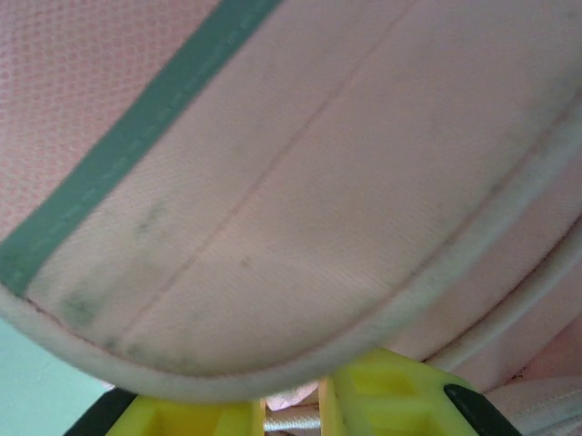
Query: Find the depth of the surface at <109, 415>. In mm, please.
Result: Looks like 55 millimeters.
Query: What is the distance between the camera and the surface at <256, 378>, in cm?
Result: I'd say 6.1 centimeters.
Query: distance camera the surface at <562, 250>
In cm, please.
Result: Somewhere near 9.9 centimeters.
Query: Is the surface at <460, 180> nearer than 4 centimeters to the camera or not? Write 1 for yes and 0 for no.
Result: 0
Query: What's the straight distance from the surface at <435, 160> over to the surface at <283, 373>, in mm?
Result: Around 47 millimeters, point to point.
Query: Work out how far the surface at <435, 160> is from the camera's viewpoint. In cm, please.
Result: 6.5 centimeters.
